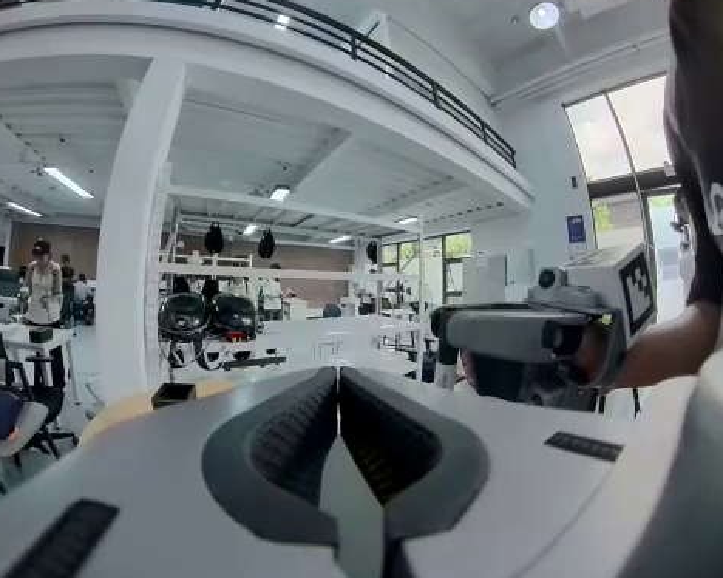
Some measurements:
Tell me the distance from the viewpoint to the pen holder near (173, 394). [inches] It's roughly 18.1 in from the lens.
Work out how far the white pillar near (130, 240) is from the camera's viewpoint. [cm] It's about 76.0 cm away.
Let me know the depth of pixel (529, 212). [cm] 380.9 cm from the camera.
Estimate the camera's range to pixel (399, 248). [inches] Maybe 255.3 in.
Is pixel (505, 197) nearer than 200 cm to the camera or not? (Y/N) N.
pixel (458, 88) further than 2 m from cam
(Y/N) Y.
